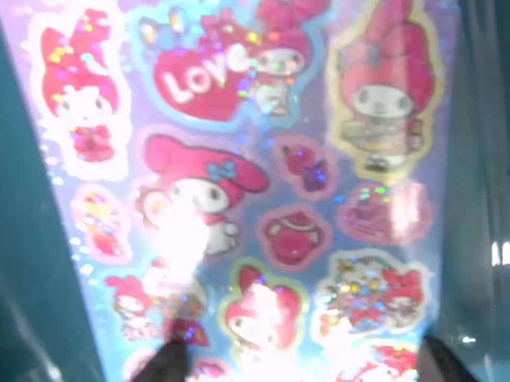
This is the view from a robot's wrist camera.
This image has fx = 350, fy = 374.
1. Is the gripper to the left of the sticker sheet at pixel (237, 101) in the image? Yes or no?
no
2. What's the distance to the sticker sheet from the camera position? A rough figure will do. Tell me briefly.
Around 7 centimeters.
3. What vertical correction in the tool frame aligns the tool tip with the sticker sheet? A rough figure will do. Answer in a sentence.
Offset is 7 centimeters up.
